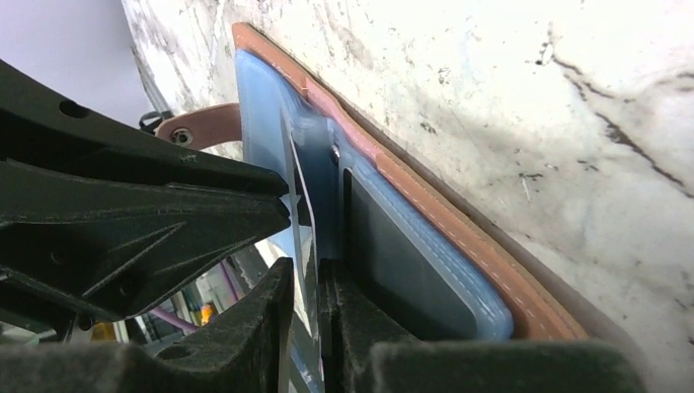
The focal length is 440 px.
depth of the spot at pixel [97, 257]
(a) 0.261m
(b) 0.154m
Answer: b
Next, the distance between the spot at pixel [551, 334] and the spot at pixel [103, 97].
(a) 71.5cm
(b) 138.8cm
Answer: a
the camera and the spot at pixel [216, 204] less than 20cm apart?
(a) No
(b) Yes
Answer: b
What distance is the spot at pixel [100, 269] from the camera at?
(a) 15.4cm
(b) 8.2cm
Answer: a
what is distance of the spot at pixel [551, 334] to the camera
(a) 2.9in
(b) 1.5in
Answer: a
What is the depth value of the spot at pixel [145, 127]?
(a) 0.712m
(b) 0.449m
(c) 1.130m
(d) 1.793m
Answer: b
